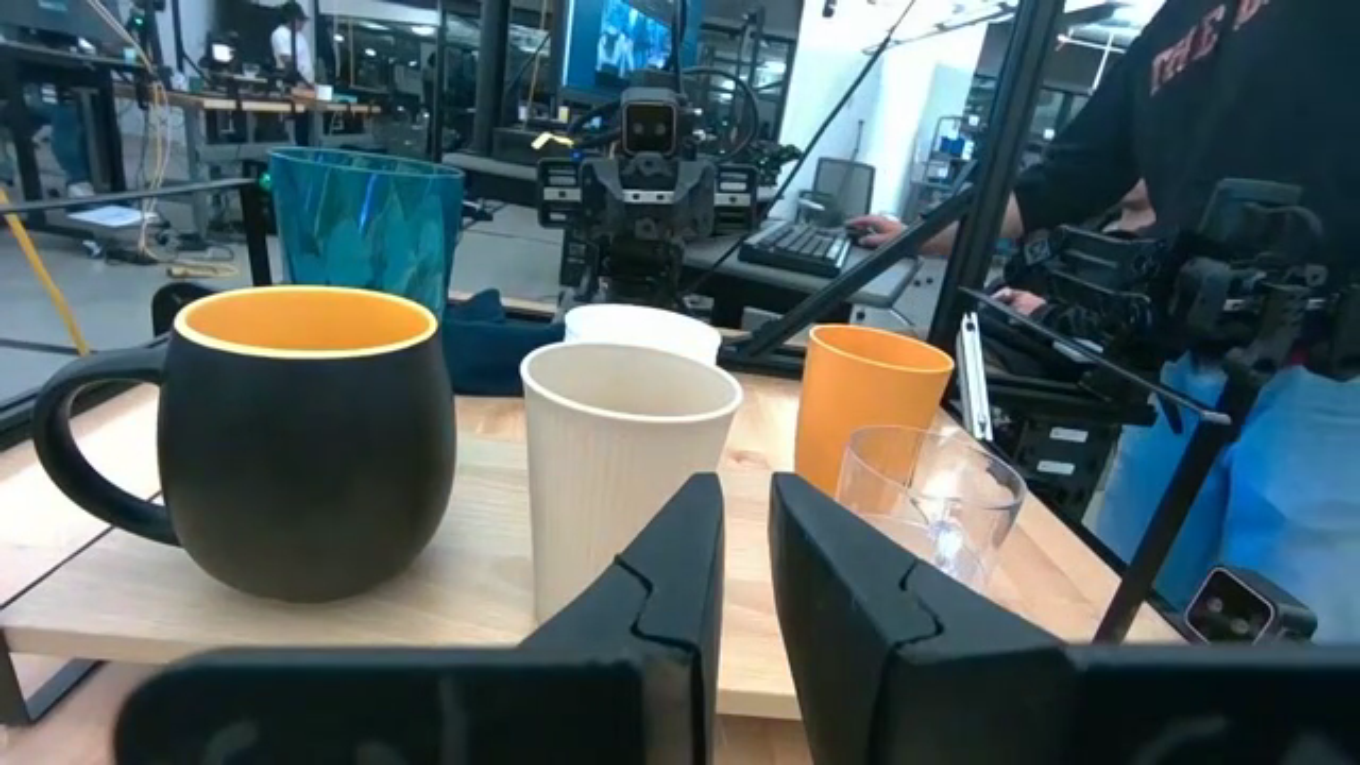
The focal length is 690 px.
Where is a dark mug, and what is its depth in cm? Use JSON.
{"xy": [304, 426], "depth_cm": 22.4}
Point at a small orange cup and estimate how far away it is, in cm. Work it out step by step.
Location: (876, 375)
Edges: (800, 403), (928, 425)
Size in the image = √((928 - 800)² + (425 - 403)²) = 130 px
True size ≈ 6.8 cm
Depth = focal length × true size / size in the image = 690 × 6.8 / 130 = 36.1 cm
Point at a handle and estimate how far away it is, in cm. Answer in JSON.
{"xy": [124, 511], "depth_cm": 25.3}
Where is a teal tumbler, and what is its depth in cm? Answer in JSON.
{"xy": [366, 205], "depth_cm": 31.1}
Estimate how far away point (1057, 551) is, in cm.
49.2
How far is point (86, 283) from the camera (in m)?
3.356
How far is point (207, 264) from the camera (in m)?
3.965
